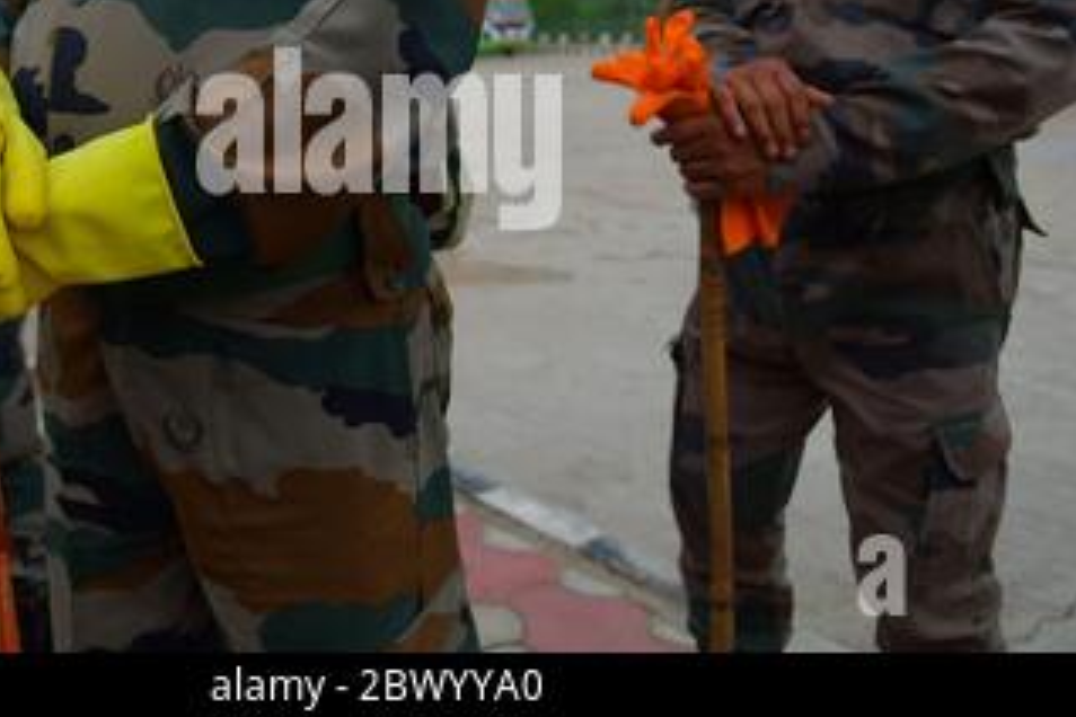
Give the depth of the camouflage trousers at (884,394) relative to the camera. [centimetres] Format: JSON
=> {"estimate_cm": 212.3}
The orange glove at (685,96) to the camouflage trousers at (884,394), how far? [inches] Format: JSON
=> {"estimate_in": 20.8}
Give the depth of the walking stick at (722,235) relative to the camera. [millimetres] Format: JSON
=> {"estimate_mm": 1955}
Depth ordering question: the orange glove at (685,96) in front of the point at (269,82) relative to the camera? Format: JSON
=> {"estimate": false}
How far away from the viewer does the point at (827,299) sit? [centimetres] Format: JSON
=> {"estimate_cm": 216.5}
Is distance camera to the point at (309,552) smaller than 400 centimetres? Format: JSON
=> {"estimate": true}
